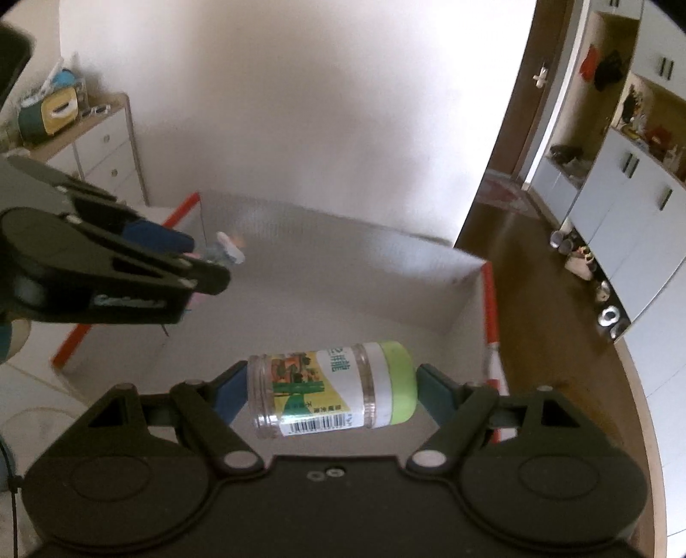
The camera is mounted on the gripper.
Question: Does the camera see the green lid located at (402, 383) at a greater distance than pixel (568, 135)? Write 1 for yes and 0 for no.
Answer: 0

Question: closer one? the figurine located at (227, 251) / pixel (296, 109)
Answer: The figurine located at (227, 251)

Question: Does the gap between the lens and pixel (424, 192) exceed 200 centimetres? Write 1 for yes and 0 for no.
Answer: 0

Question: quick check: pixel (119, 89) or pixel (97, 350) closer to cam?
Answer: Pixel (97, 350)

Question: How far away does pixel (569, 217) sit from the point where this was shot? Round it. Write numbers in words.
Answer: One hundred eighty-four centimetres

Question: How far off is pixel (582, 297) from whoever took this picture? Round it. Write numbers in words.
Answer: One hundred fifty-seven centimetres

